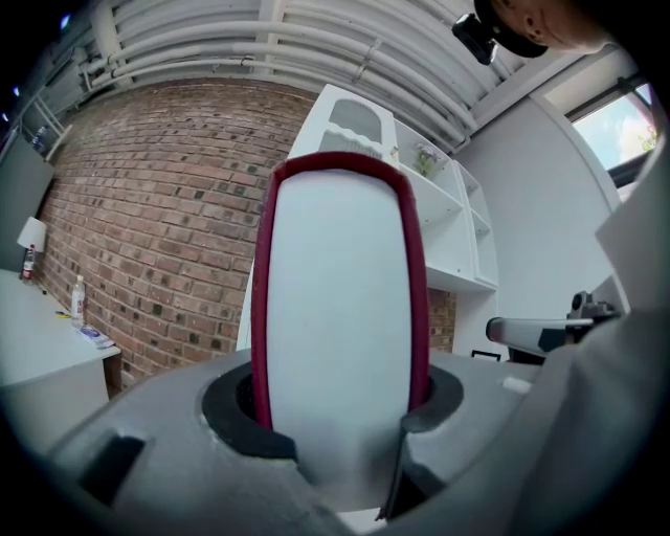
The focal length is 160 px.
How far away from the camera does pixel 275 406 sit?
48 millimetres

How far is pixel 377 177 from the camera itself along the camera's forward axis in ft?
0.212

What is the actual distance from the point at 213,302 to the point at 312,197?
1.999 feet

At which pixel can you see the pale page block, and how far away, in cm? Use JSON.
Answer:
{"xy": [340, 313], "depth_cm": 5.1}

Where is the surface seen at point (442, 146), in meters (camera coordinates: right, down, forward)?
(1.027, -1.137, 1.130)

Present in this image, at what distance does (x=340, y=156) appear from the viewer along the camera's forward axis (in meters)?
0.062

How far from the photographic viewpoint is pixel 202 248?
48.3 cm

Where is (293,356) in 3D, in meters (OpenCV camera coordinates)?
(-0.014, 0.032, 0.049)

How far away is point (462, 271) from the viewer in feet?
1.728

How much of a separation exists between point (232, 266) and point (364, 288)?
600 mm

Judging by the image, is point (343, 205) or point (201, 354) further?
point (201, 354)

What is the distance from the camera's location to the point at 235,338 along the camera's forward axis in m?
0.472

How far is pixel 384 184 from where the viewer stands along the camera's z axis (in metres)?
0.064

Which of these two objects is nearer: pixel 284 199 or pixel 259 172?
pixel 284 199

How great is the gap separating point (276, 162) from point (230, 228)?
0.379 metres

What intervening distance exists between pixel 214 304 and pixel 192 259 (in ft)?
0.617

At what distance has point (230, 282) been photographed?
0.503 m

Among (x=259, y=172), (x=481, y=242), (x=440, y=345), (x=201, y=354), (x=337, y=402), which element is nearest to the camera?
(x=337, y=402)
